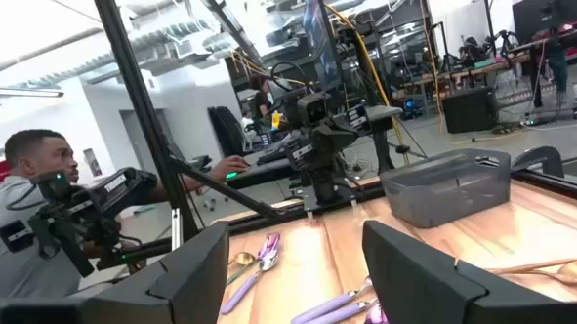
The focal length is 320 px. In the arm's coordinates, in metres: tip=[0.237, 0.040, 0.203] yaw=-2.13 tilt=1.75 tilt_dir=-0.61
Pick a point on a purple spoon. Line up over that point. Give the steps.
Purple spoon: pixel (335, 303)
Going straight down, the gripper lands: below the image
Error right in the image ≈ 0.018 m
Error up in the image ≈ 0.276 m
Image right, in the arm's axes = (cos(yaw), sin(yaw)) = (cos(-2.13), sin(-2.13)) = (-0.531, -0.848)
Image up, in the arm's axes = (-sin(yaw), cos(yaw)) = (0.848, -0.531)
Move = error right * image right + error up * image up = 0.018 * (-0.531, -0.848) + 0.276 * (0.848, -0.531) = (0.224, -0.162) m
Target = tip + move = (0.237, 0.040) + (0.224, -0.162) = (0.461, -0.122) m
Distance to move = sqrt(0.224^2 + (-0.162)^2) = 0.276 m
Already lined up (within 0.02 m)? 0.276 >= 0.02, so no
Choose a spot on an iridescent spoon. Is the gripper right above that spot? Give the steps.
Iridescent spoon: pixel (376, 323)
Going straight down, the gripper lands: below the image
Error right in the image ≈ 0.054 m
Error up in the image ≈ 0.214 m
Image right, in the arm's axes = (cos(yaw), sin(yaw)) = (cos(-2.13), sin(-2.13)) = (-0.531, -0.848)
Image up, in the arm's axes = (-sin(yaw), cos(yaw)) = (0.848, -0.531)
Move = error right * image right + error up * image up = 0.054 * (-0.531, -0.848) + 0.214 * (0.848, -0.531) = (0.153, -0.159) m
Target = tip + move = (0.237, 0.040) + (0.153, -0.159) = (0.390, -0.119) m
Distance to move = sqrt(0.153^2 + (-0.159)^2) = 0.221 m
Lined up (within 0.02 m)? 0.221 >= 0.02, so no
